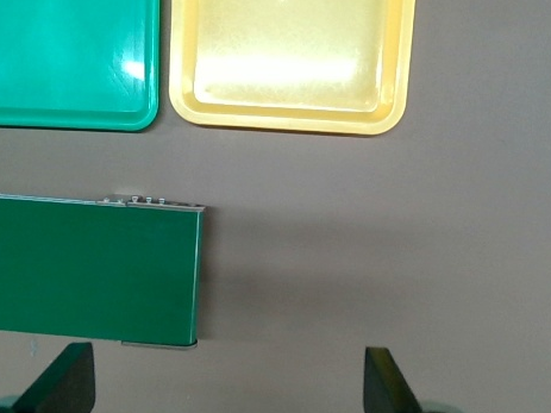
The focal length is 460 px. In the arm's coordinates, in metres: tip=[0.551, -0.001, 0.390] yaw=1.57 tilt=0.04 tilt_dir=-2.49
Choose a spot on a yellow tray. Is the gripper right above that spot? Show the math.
Yellow tray: pixel (293, 14)
Where the gripper would land: (259, 212)
Offset right in the picture ≈ 0.042 m
Offset up in the picture ≈ 0.228 m
Picture right, in the arm's axes = (cos(yaw), sin(yaw)) = (cos(1.57), sin(1.57)) = (0.001, 1.000)
Picture up, in the arm's axes = (-sin(yaw), cos(yaw)) = (-1.000, 0.001)
Move = offset right * picture right + offset up * picture up = 0.042 * (0.001, 1.000) + 0.228 * (-1.000, 0.001) = (-0.228, 0.042) m
New position = tip + move = (0.551, -0.001) + (-0.228, 0.042) = (0.323, 0.041) m
Length of the move = sqrt((-0.228)^2 + 0.042^2) = 0.232 m
Lined up (within 0.02 m)? 0.232 >= 0.02, so no
